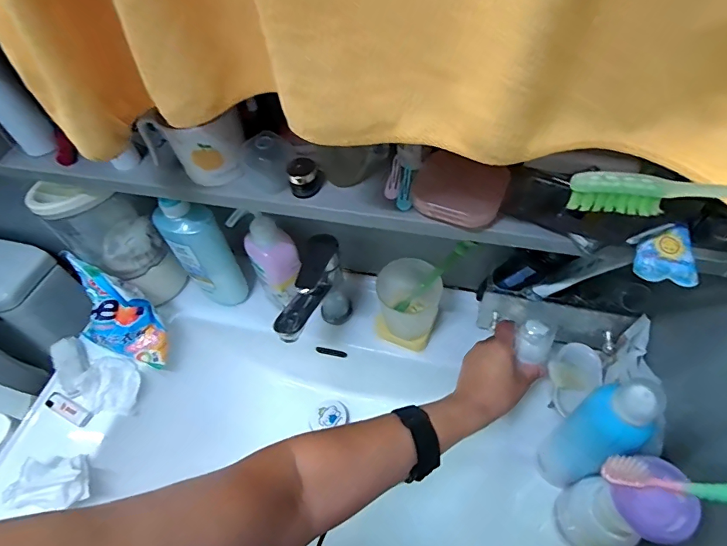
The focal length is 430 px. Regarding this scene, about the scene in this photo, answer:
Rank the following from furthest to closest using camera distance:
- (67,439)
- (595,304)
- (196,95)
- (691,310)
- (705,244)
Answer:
(67,439) > (595,304) > (691,310) > (705,244) > (196,95)

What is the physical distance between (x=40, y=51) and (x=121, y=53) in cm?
5.3

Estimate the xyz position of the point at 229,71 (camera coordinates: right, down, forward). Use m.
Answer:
(-0.091, -0.137, 0.296)

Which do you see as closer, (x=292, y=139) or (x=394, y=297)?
(x=292, y=139)

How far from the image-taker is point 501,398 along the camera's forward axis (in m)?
0.462

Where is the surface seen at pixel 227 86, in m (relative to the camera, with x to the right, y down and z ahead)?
(-0.094, -0.129, 0.301)

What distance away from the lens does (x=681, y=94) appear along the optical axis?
9.56 inches

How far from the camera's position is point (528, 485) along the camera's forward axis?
558mm

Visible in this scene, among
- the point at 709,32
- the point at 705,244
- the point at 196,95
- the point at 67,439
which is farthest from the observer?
the point at 67,439

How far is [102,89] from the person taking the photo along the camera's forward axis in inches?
12.50

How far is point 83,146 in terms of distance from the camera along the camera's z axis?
34.1 centimetres

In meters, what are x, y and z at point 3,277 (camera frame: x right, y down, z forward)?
(-0.737, 0.009, 0.888)

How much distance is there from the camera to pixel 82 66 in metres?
0.294

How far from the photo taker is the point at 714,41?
0.217 metres

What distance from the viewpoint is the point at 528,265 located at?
53.2 cm

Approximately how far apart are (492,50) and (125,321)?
0.647m

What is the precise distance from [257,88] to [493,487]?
0.558 m

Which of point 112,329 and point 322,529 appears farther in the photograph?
point 112,329

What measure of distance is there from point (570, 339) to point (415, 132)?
45.4 centimetres

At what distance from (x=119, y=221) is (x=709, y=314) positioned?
74.3 centimetres

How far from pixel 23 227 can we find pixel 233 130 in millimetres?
917

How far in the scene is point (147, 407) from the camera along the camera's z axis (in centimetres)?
67.5
